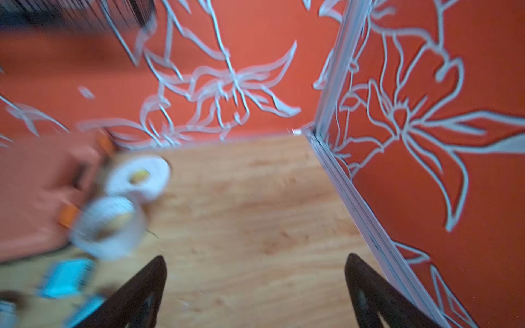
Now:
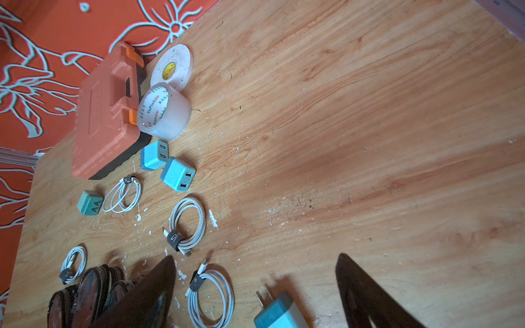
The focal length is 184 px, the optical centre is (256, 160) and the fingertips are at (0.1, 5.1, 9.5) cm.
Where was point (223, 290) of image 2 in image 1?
out of view
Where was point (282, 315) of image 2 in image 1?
out of view
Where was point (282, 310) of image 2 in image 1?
out of view
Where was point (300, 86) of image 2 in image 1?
[261, 257]
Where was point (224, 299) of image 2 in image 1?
out of view
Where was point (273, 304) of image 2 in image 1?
out of view
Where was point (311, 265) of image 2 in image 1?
out of view
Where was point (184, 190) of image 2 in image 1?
out of view
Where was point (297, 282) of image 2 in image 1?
out of view
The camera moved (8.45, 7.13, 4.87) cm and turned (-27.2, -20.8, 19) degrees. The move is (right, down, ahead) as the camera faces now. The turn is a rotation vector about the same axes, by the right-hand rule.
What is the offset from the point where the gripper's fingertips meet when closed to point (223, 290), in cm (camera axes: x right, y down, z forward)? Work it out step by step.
Match in image 1: out of view, so can't triangulate
Estimated depth ≈ 24.1 cm
Right of the camera ≈ -4.4 cm
Down from the camera ≈ 16.0 cm
From the fingertips = (right, down, depth) - fingertips = (-4.4, 16.0, 24.1) - (0.1, 5.1, 9.5) = (-4.5, 10.9, 14.6) cm
Between the fingers? no
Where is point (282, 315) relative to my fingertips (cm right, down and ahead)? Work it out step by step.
Match in image 1: out of view, so can't triangulate
Estimated depth ≈ 17.9 cm
Right of the camera ≈ 2.6 cm
Down from the camera ≈ 14.2 cm
From the fingertips = (right, down, depth) - fingertips = (2.6, 14.2, 17.9) - (0.1, 5.1, 9.5) = (2.5, 9.1, 8.4) cm
Between the fingers? no
